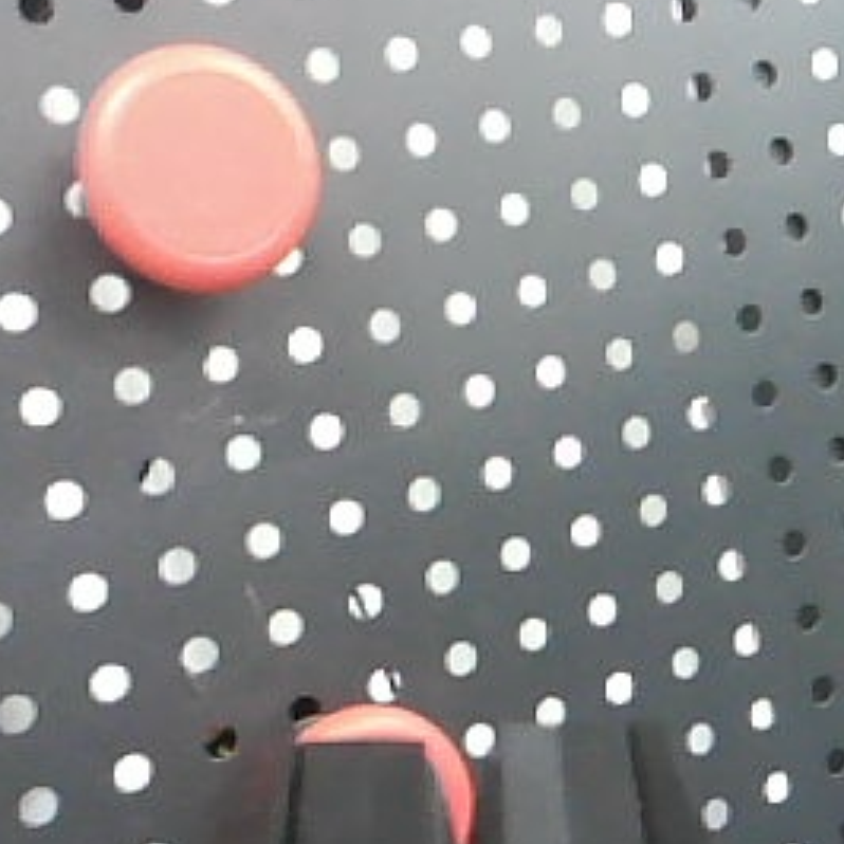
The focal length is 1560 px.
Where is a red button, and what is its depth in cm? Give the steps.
Location: (201, 176)
Opposite edges: (108, 78), (285, 255)
Apparent size = sqrt((285 - 108)**2 + (255 - 78)**2) = 250 px
True size ~ 4.0 cm
Distance = focal length * true size / apparent size = 1560 * 4.0 / 250 = 25.0 cm
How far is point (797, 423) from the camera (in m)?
0.332
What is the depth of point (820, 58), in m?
0.335
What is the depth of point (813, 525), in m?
0.334
